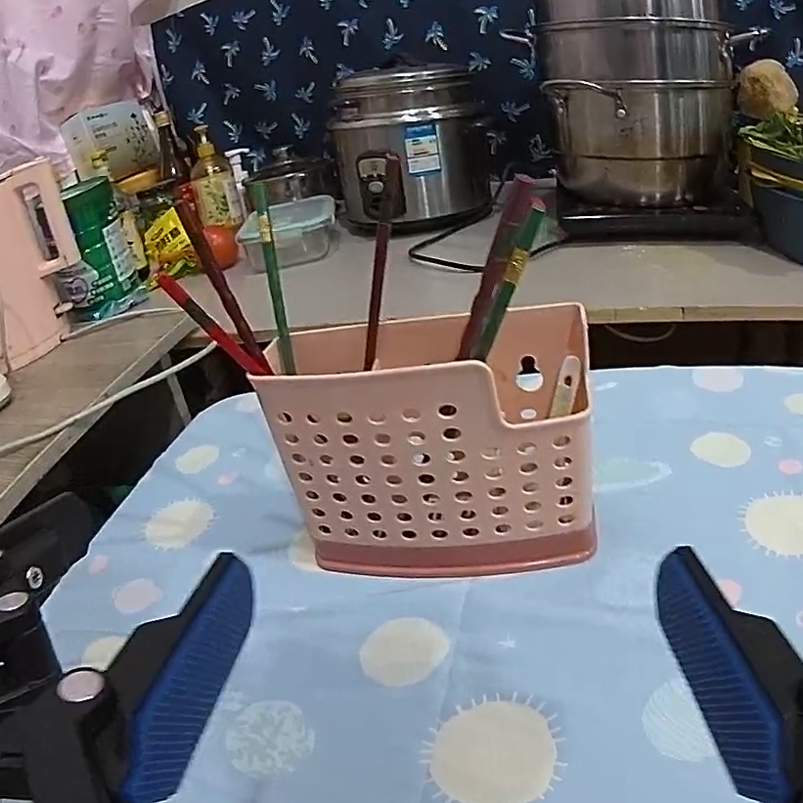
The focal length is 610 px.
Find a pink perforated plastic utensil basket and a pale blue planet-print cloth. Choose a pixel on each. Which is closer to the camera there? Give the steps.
Pink perforated plastic utensil basket: at (421, 468), depth ≈ 33.2 cm
Pale blue planet-print cloth: at (448, 794), depth ≈ 24.3 cm
Comparison: 24.3 < 33.2
Closer: pale blue planet-print cloth
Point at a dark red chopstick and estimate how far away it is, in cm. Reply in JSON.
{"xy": [170, 286], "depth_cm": 28.1}
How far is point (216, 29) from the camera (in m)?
1.01
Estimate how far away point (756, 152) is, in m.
0.67
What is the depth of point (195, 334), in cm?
69.6
